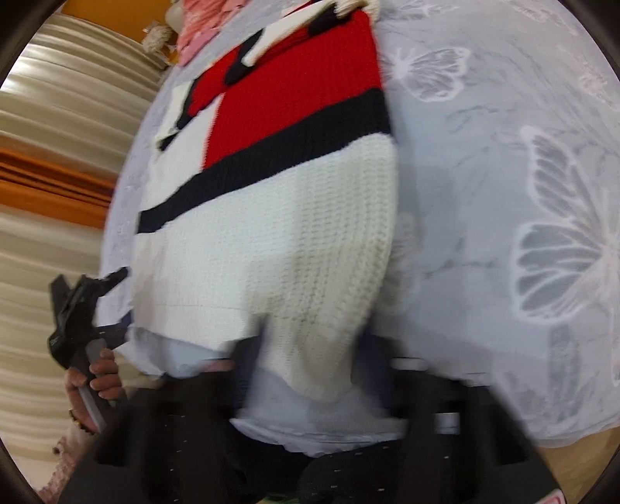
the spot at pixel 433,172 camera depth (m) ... 0.105
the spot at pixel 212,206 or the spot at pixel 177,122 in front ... spot at pixel 212,206
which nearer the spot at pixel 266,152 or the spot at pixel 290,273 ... spot at pixel 290,273
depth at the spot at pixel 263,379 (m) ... 0.136
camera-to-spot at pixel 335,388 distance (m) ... 0.108
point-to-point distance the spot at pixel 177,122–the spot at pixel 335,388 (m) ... 0.466
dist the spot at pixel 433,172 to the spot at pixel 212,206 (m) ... 0.168
